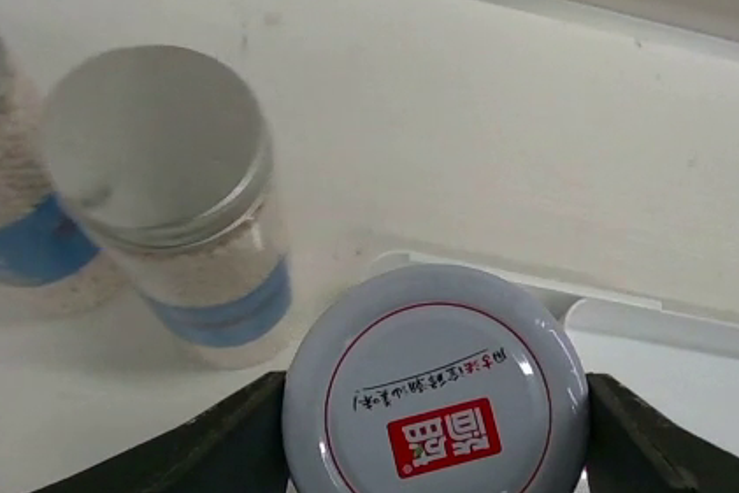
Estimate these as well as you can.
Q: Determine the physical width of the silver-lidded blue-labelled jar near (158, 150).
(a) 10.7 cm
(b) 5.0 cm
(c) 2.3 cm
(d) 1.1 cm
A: b
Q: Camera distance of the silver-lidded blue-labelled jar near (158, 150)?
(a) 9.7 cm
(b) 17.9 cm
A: b
